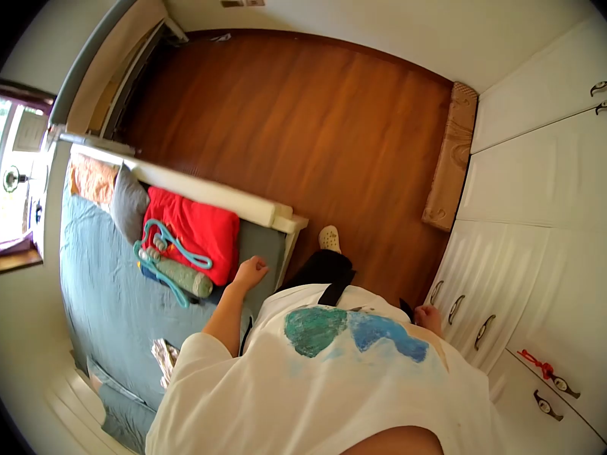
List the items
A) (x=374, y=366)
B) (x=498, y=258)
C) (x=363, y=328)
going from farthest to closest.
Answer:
1. (x=498, y=258)
2. (x=363, y=328)
3. (x=374, y=366)

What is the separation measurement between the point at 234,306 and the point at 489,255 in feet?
2.961

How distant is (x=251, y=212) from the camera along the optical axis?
0.787m

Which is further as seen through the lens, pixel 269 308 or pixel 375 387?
pixel 269 308

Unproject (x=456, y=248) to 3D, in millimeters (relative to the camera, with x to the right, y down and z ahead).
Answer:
(760, 101, 976)

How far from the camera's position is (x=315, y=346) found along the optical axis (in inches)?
8.68

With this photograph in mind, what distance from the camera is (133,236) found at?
0.821 metres

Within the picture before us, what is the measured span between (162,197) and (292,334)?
2.607ft

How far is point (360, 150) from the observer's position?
121.1 centimetres

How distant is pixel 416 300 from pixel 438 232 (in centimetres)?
40.4

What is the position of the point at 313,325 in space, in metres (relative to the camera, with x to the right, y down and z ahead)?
(0.011, 0.111, 0.249)

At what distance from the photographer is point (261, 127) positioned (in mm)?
1269

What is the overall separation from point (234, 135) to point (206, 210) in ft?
2.461

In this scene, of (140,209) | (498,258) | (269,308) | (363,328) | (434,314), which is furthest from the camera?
(140,209)

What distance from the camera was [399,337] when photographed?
0.251m

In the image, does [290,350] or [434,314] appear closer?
[290,350]

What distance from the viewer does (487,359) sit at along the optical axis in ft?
1.559

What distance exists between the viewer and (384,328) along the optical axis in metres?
0.263

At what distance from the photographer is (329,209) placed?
4.030 feet

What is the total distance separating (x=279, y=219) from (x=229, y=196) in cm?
20.6

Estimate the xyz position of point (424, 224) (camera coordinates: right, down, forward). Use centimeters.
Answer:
(66.5, -1.9, 117.2)

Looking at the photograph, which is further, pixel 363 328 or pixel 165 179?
pixel 165 179

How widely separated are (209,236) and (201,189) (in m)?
0.204
